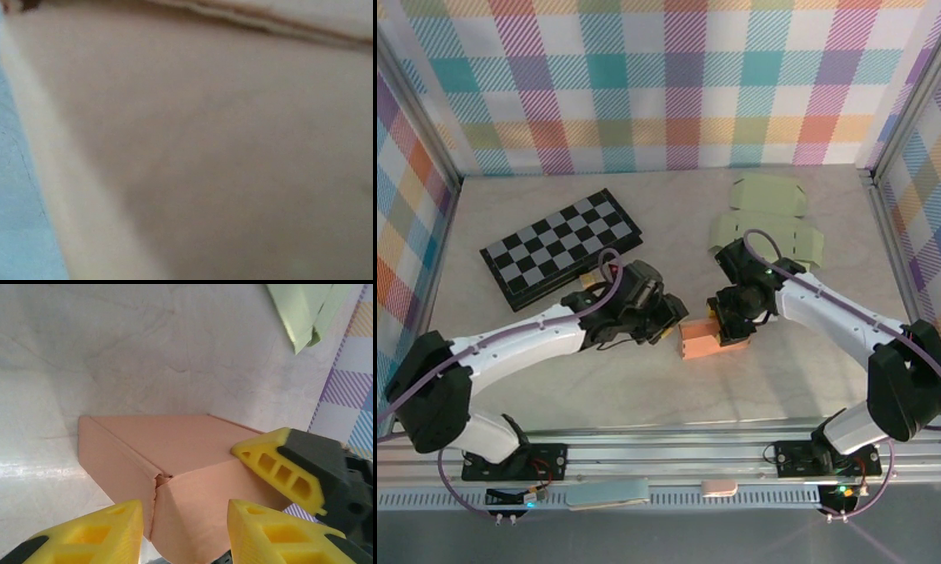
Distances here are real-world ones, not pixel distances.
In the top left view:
<question>How far apart, point to point, are the spot at 59,279 and the spot at 34,256?</question>
<answer>3.2 cm</answer>
<question>Based on this photo, what's the distance between the spot at 14,258 and the spot at 1,114?</question>
<answer>15.4 cm</answer>
<question>I'd like the distance from the camera to the spot at 1,231.</question>
<answer>25.1 cm</answer>
<question>What's the distance from my viewpoint to the spot at 14,258?</question>
<answer>27.5 cm</answer>
<question>Say which is more distant from the camera: the spot at 34,256 or the spot at 5,122.</question>
<answer>the spot at 34,256</answer>
<question>Which one is less deep in the scene, the spot at 59,279 or the spot at 1,114?</question>
<answer>the spot at 1,114</answer>
<question>Estimate the distance from the camera to the spot at 40,250.</question>
<answer>25.9 cm</answer>
<question>Tell me the distance between the spot at 1,231 and the spot at 40,250.</question>
<answer>3.2 cm</answer>
